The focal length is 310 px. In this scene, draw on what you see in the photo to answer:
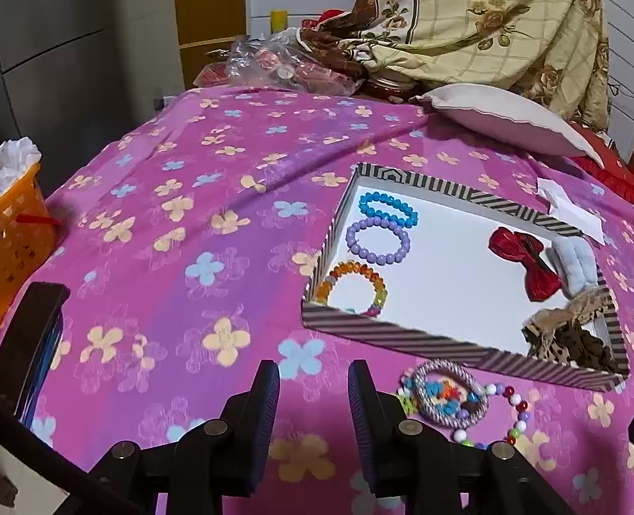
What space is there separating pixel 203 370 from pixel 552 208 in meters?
0.532

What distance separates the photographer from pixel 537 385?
0.208m

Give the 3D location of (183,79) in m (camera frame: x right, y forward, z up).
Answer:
(-0.644, 1.237, 0.889)

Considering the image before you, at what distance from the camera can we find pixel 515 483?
46 mm

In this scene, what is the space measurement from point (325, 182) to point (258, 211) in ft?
0.340

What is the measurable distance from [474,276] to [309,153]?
273 mm

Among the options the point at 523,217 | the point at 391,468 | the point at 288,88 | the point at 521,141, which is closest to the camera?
the point at 391,468

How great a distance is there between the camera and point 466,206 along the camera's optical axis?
14.48 inches

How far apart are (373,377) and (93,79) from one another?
1.409 meters

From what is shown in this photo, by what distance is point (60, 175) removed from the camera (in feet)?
2.776

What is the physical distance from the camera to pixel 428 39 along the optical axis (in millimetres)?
780

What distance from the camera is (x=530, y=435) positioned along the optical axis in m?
0.177

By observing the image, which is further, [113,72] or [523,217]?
[113,72]

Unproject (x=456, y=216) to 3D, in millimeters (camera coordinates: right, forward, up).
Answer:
(178, 365, 56)

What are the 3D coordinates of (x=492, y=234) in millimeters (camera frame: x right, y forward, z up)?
(217, 341, 33)

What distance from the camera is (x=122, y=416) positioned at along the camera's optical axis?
18.4cm

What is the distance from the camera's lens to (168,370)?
21.7 cm

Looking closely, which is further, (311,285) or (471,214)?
(471,214)

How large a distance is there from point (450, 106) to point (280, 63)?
0.605 metres

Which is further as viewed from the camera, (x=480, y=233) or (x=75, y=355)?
(x=480, y=233)

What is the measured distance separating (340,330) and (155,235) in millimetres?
236

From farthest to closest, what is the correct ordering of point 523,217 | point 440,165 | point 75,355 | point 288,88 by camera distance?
point 288,88
point 440,165
point 523,217
point 75,355

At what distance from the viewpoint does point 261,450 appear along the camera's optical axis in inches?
3.08
